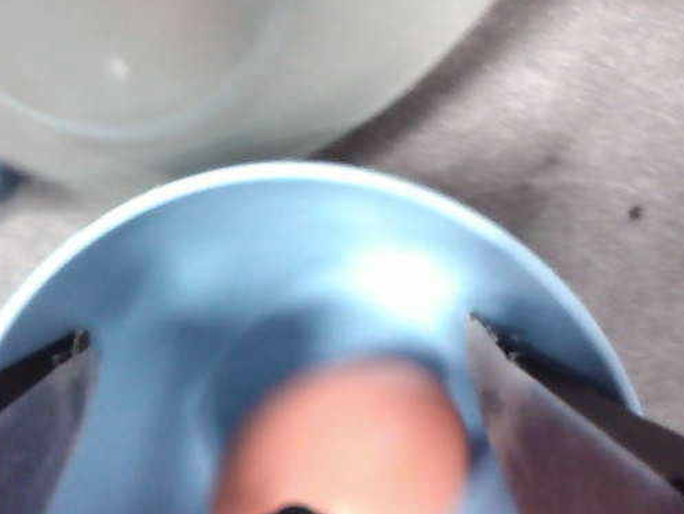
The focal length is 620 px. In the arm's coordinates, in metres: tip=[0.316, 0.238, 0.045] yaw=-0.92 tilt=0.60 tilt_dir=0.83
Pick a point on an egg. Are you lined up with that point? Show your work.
Egg: pixel (344, 449)
Going straight down, the gripper lands at: (292, 348)
Offset right in the picture: about 0.013 m
Offset up in the picture: about -0.019 m
Picture right, in the arm's axes = (cos(yaw), sin(yaw)) = (cos(-0.92), sin(-0.92)) = (0.606, -0.796)
Picture up, in the arm's axes = (-sin(yaw), cos(yaw)) = (0.796, 0.606)
Move = offset right * picture right + offset up * picture up = 0.013 * (0.606, -0.796) + (-0.019) * (0.796, 0.606) = (-0.007, -0.022) m
Goal = tip + move = (0.316, 0.238) + (-0.007, -0.022) = (0.309, 0.216) m
Distance to move = sqrt((-0.007)^2 + (-0.022)^2) = 0.023 m
Lined up (within 0.02 m)? 0.023 >= 0.02, so no
